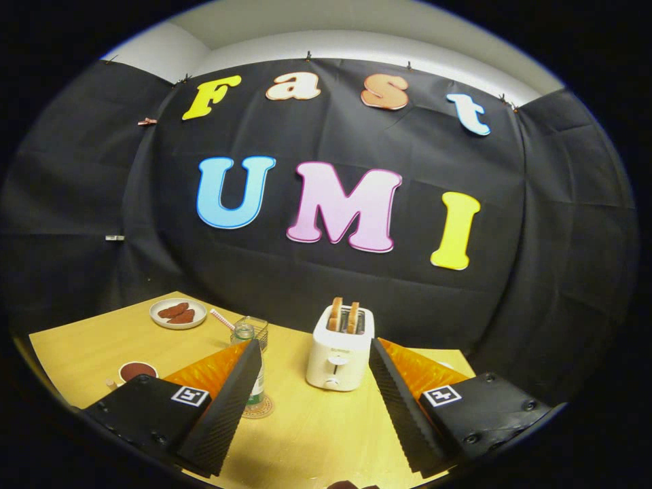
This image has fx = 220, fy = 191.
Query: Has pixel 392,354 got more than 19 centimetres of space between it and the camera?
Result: no
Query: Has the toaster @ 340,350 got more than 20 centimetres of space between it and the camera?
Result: yes
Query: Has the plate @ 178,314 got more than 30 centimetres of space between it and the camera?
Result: yes
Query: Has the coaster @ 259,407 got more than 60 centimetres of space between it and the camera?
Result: no
